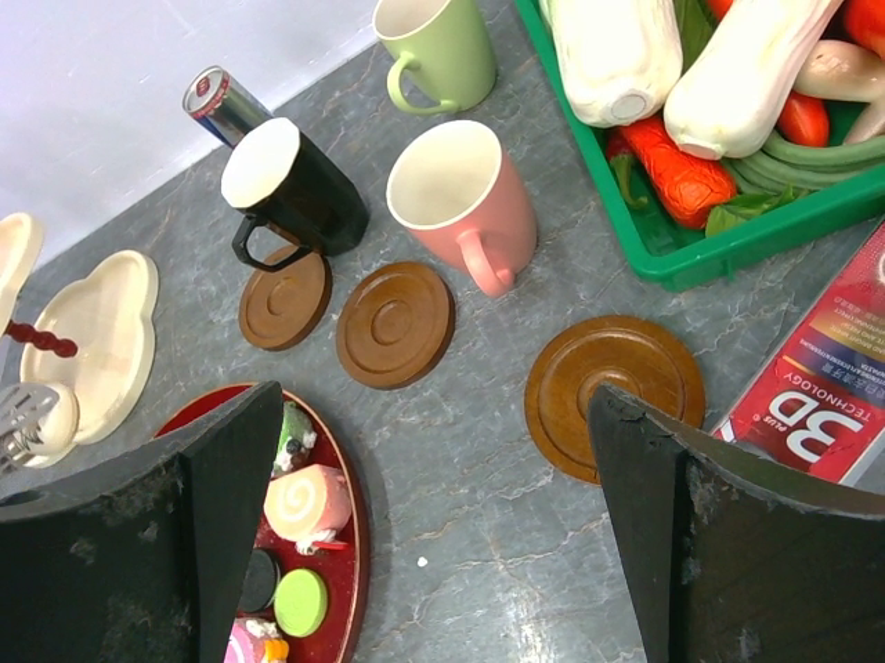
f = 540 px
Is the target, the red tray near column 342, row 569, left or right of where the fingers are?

left

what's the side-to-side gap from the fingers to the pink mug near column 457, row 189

1.7 centimetres right

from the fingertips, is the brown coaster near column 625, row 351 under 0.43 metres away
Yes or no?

yes

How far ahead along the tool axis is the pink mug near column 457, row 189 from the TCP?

24.6 centimetres

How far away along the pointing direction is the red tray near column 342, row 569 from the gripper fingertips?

3.4 centimetres

